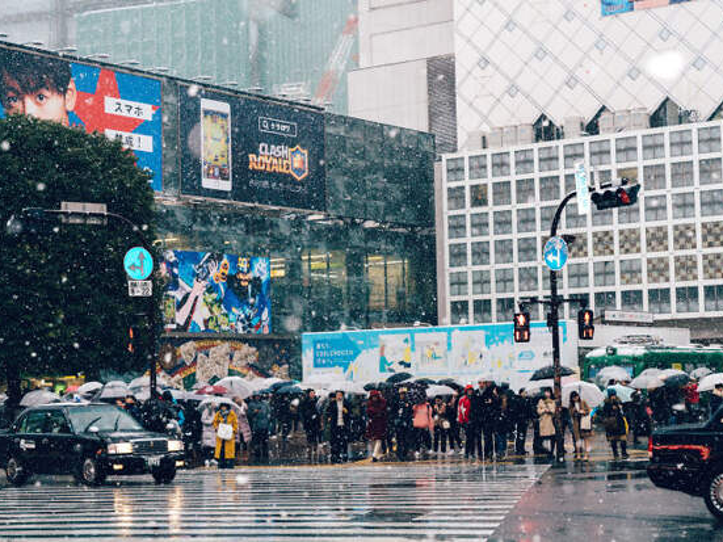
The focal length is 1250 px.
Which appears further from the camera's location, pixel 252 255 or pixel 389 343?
pixel 252 255

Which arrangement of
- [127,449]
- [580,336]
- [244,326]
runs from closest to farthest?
[127,449], [580,336], [244,326]

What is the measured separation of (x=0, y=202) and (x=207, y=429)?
15.1 m

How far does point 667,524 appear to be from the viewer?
14369 mm

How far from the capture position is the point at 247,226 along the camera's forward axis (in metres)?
77.9

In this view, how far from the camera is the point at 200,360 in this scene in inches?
2859

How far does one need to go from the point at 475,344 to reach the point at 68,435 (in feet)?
85.1

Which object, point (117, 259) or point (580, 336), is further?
point (117, 259)

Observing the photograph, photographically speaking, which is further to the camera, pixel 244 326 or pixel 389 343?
pixel 244 326

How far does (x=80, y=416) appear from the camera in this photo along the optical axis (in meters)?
23.4

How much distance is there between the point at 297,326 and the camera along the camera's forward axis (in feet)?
262

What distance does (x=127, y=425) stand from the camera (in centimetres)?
2359

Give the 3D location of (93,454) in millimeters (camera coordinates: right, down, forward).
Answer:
(-4811, 3302, 22482)

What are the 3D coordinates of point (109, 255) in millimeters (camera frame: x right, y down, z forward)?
(-8282, -517, 41121)

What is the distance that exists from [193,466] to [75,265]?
13.0 meters

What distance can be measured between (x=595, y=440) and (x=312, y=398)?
9490 millimetres

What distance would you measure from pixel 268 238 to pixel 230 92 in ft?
32.0

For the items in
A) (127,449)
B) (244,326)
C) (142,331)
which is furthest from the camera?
(244,326)

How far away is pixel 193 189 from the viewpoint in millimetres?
72620

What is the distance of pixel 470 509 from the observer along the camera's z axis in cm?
1664

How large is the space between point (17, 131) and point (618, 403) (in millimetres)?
23717

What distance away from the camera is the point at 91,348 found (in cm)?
4071

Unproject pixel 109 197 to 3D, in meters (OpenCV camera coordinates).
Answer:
(-8.59, -2.51, 42.65)
